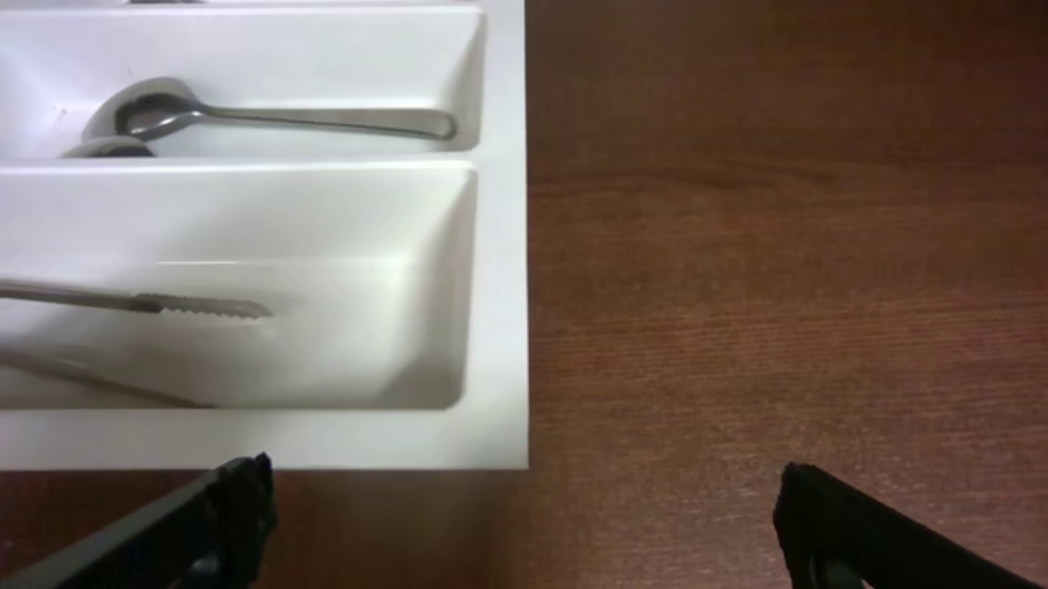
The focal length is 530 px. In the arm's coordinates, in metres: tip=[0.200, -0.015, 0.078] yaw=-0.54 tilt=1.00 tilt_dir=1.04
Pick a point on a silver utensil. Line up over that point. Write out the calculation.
Silver utensil: pixel (143, 303)
Where the gripper would land: (520, 552)
Error right in the picture ≈ -0.163 m
Error up in the picture ≈ 0.095 m
Picture right, in the arm's axes = (cos(yaw), sin(yaw)) = (cos(-0.54), sin(-0.54)) = (0.858, -0.514)
Picture up, in the arm's axes = (-sin(yaw), cos(yaw)) = (0.514, 0.858)
Move = error right * picture right + error up * picture up = -0.163 * (0.858, -0.514) + 0.095 * (0.514, 0.858) = (-0.091, 0.165) m
Goal = tip + move = (0.200, -0.015) + (-0.091, 0.165) = (0.109, 0.150) m
Distance to move = sqrt((-0.091)^2 + 0.165^2) = 0.188 m
Already lined up (within 0.02 m)? 0.188 >= 0.02, so no
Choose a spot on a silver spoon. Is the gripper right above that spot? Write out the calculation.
Silver spoon: pixel (154, 107)
Where the gripper would land: (520, 552)
Error right in the picture ≈ -0.185 m
Error up in the picture ≈ 0.197 m
Picture right, in the arm's axes = (cos(yaw), sin(yaw)) = (cos(-0.54), sin(-0.54)) = (0.858, -0.514)
Picture up, in the arm's axes = (-sin(yaw), cos(yaw)) = (0.514, 0.858)
Move = error right * picture right + error up * picture up = -0.185 * (0.858, -0.514) + 0.197 * (0.514, 0.858) = (-0.057, 0.264) m
Goal = tip + move = (0.200, -0.015) + (-0.057, 0.264) = (0.143, 0.249) m
Distance to move = sqrt((-0.057)^2 + 0.264^2) = 0.270 m
Lined up (within 0.02 m)? 0.270 >= 0.02, so no
